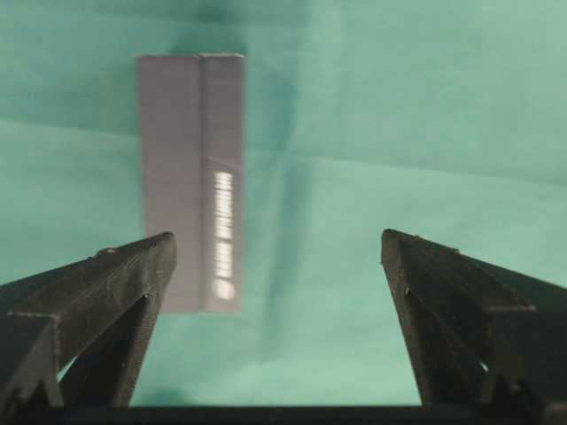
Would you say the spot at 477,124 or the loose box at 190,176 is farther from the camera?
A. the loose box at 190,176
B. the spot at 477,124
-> B
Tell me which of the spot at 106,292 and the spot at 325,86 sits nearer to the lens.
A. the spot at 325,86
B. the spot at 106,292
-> B
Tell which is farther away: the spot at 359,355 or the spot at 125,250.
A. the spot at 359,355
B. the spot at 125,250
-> A
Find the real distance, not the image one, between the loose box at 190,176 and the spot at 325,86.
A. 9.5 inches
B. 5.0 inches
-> B
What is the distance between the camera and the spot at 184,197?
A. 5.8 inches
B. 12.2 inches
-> B
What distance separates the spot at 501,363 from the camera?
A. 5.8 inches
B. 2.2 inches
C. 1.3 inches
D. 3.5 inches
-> D
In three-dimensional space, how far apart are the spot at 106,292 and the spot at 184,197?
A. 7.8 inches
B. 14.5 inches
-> A
